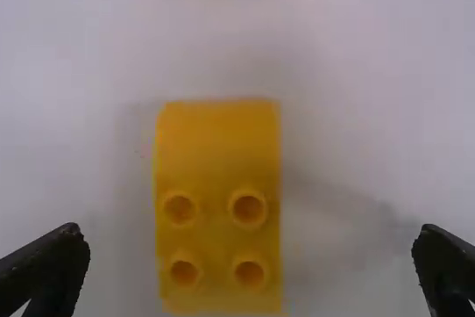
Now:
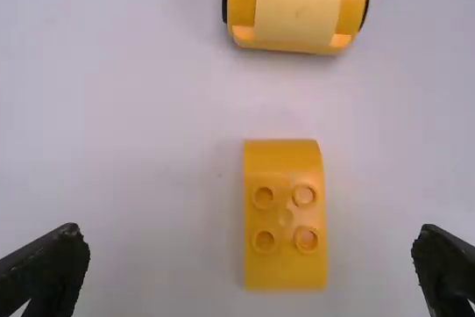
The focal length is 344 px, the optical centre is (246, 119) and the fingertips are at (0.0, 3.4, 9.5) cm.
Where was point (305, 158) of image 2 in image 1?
[250, 141]
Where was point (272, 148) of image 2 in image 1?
[204, 123]
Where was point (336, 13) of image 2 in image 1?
out of view
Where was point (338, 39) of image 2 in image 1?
out of view
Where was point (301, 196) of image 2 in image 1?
[241, 204]
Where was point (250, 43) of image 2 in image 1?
out of view
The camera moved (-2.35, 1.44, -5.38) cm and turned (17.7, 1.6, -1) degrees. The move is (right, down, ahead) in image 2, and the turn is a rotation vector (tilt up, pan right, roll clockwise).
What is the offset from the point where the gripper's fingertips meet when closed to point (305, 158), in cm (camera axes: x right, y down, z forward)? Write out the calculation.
Same point in image 1: (250, 141)
Lens distortion: small
Without the rotation = (250, 141) rotated by (-17.7, -1.6, 1) degrees = (239, 254)
Shift in y = 254 − 158 = 96 px
Pixels from centre = 254 − 119 = 135 px
Depth = (focal length × move down − pixels from centre × move ahead) ÷ shift = (344 × 1.44 − 135 × (-5.38)) ÷ 96 = (495.36 − (-726.3)) ÷ 96 = 1221.66 ÷ 96 = 12.7 cm
Right of the camera = (x − centre x) × depth ÷ focal length = (305 − 246) × 12.7 ÷ 344 = 2.2 cm
Down from the camera = (y − centre y) × depth ÷ focal length = (158 − 119) × 12.7 ÷ 344 = 1.4 cm
From the fingertips = (right, down, depth) − fingertips = (2.2, 1.4, 12.7) − (0.0, 3.4, 9.5) = (2.2, -2.0, 3.2) cm
Between the fingers? no
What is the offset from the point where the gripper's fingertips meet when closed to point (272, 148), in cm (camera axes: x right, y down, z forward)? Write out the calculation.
Same point in image 1: (204, 123)
Lens distortion: small
Without the rotation = (204, 123) rotated by (-17.7, -1.6, 1) degrees = (191, 233)
Shift in y = 233 − 148 = 85 px
Pixels from centre = 233 − 119 = 114 px
Depth = (focal length × move down − pixels from centre × move ahead) ÷ shift = (344 × 1.44 − 114 × (-5.38)) ÷ 85 = (495.36 − (-613.32)) ÷ 85 = 1108.68 ÷ 85 = 13.0 cm
Right of the camera = (x − centre x) × depth ÷ focal length = (272 − 246) × 13.0 ÷ 344 = 1.0 cm
Down from the camera = (y − centre y) × depth ÷ focal length = (148 − 119) × 13.0 ÷ 344 = 1.1 cm
From the fingertips = (right, down, depth) − fingertips = (1.0, 1.1, 13.0) − (0.0, 3.4, 9.5) = (1.0, -2.3, 3.5) cm
Between the fingers? no
